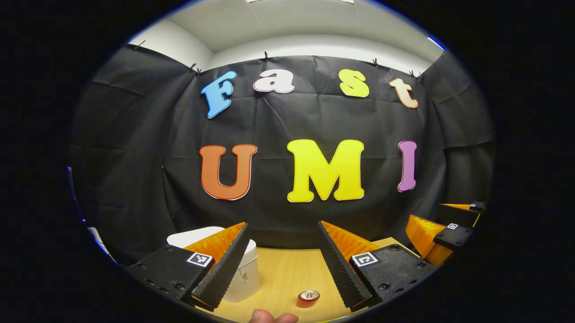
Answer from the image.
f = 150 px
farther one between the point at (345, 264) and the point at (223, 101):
The point at (223, 101).
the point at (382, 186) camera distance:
55 centimetres.
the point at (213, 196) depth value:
61 centimetres.
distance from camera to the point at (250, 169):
61 centimetres.
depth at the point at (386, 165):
56 centimetres.
